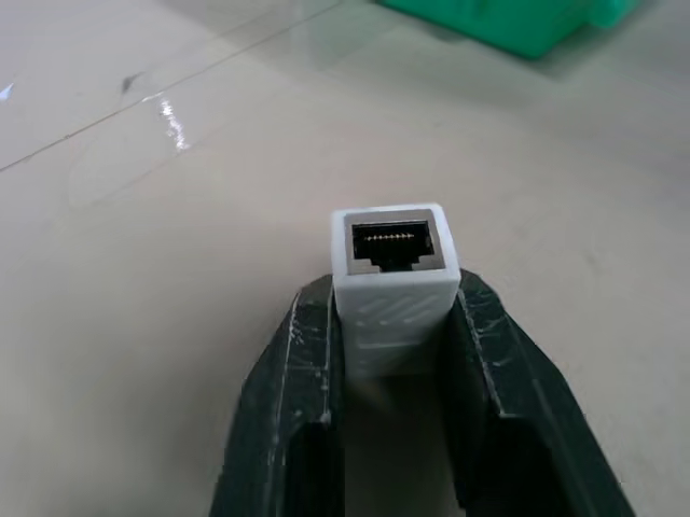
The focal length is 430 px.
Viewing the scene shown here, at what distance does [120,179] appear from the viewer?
0.453ft

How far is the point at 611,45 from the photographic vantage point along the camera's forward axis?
175 millimetres

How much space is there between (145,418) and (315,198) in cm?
7.3

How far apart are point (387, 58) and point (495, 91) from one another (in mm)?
47

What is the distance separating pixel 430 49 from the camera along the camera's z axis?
0.180 meters

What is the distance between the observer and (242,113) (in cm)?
15.7

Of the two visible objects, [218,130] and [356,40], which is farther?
[356,40]

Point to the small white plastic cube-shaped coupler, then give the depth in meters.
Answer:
(395, 283), 0.069 meters

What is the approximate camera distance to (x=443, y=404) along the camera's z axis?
3.04 inches

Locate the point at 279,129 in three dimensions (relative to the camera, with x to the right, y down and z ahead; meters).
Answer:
(-0.023, -0.046, 0.150)

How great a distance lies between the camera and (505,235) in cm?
11.5

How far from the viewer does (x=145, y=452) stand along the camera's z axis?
0.268 feet

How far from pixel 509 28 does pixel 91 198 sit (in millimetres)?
167

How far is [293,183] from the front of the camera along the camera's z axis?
0.433ft

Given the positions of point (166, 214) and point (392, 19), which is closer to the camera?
point (166, 214)

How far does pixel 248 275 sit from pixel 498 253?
6.5 cm

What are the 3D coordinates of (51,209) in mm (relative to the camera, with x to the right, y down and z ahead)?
(-91, -16, 130)

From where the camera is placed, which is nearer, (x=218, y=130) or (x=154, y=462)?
(x=154, y=462)
